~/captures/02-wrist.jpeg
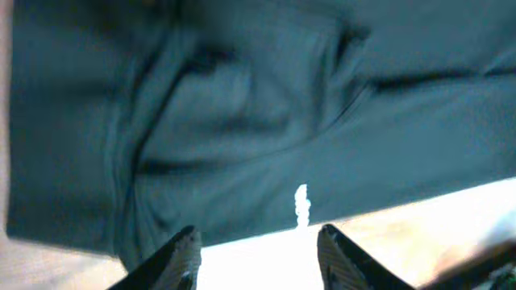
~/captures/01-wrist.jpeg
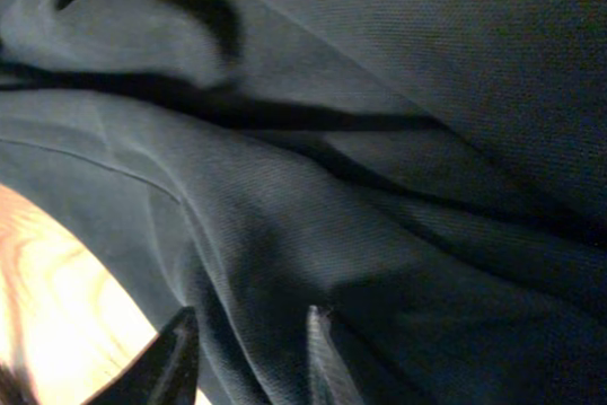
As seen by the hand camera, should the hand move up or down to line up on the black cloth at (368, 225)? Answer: up
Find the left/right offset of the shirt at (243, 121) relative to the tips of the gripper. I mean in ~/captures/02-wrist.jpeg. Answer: 1.3 cm left
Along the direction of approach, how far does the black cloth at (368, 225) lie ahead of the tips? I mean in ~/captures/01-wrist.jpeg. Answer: around 1.0 cm
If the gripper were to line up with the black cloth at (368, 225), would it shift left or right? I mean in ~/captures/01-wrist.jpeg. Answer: right
